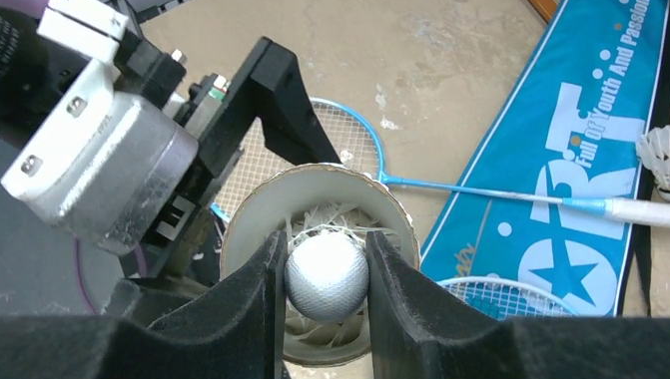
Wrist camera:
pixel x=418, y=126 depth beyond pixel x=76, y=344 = 533 millimeters
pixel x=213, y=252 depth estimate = 540 millimeters
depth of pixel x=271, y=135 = 249 millimeters
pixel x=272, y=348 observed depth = 91 millimeters
